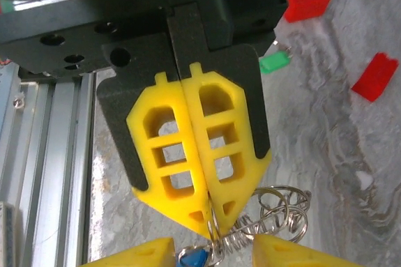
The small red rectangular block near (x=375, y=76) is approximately 0.033 metres in width.
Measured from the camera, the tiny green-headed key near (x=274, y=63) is 0.355 metres away.
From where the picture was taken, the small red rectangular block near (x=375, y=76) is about 0.335 metres away.
